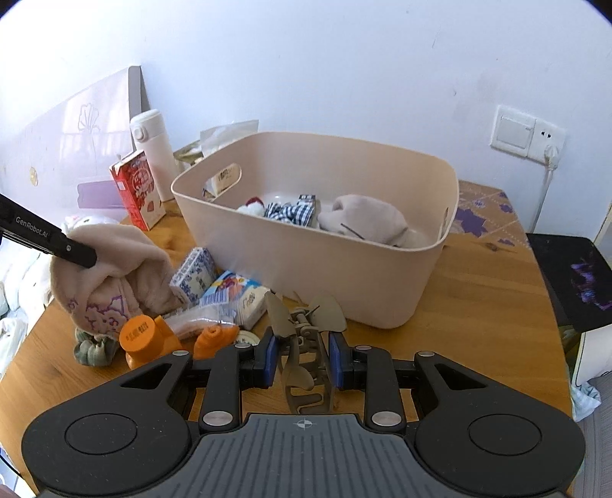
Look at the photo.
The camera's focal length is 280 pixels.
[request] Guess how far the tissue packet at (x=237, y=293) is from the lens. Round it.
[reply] 28 centimeters.
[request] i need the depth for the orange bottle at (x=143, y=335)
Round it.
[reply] 20 centimeters.
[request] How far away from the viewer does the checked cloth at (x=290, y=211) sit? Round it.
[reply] 32 centimeters.
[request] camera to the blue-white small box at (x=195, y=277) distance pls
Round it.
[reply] 29 centimeters.
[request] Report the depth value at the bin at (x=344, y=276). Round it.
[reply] 23 centimeters.
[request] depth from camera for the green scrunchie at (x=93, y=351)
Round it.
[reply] 23 centimeters.
